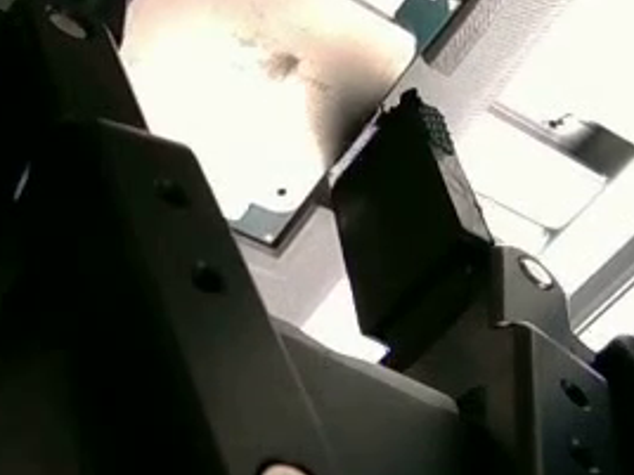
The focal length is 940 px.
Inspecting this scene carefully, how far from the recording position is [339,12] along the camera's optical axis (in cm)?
13.8

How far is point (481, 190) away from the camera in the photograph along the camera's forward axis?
0.623ft

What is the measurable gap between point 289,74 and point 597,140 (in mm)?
73

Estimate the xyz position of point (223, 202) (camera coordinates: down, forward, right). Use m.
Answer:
(-0.006, 0.156, -0.016)

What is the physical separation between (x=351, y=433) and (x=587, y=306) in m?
0.135

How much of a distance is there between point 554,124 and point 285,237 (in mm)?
58

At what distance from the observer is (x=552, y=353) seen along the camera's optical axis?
0.365 feet

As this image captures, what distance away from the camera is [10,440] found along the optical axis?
0.070m

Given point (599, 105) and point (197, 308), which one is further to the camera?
point (599, 105)

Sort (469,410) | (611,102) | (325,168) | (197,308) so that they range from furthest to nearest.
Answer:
(611,102) > (325,168) > (469,410) > (197,308)

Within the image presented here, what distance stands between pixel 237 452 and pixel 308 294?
0.399 ft

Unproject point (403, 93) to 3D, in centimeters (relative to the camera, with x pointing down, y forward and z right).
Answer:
(-2.3, 15.2, 1.3)

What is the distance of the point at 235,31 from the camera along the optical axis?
137 mm

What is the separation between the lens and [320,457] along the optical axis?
0.242 ft

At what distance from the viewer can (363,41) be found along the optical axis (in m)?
0.141

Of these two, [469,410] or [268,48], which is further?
[268,48]

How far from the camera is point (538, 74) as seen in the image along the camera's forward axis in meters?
0.176

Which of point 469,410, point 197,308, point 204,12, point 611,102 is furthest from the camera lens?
point 611,102

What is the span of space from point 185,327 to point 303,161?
7.9cm

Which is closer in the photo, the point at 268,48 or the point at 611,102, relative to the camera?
the point at 268,48

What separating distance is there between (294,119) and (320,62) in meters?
0.010

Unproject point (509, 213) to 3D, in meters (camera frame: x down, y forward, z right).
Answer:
(-0.005, 0.195, 0.038)

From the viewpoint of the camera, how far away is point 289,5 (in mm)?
136
